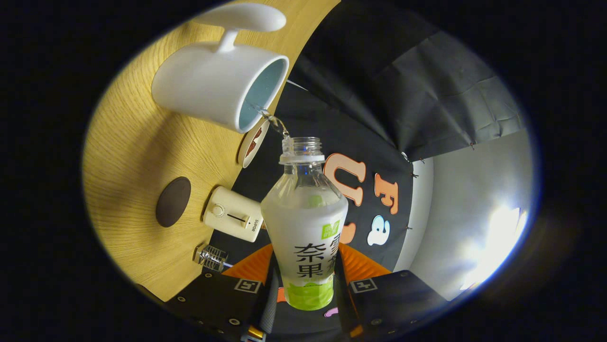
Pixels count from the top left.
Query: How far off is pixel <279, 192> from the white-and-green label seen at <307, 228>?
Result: 29 mm
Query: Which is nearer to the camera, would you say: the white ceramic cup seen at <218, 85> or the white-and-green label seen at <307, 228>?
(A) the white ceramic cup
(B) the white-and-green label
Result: (A)
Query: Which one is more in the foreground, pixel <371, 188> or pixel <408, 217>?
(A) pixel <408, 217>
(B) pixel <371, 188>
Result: (B)
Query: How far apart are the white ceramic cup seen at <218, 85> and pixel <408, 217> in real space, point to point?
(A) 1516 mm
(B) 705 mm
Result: (A)
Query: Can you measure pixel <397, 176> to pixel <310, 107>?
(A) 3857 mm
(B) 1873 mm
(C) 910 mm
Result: (C)
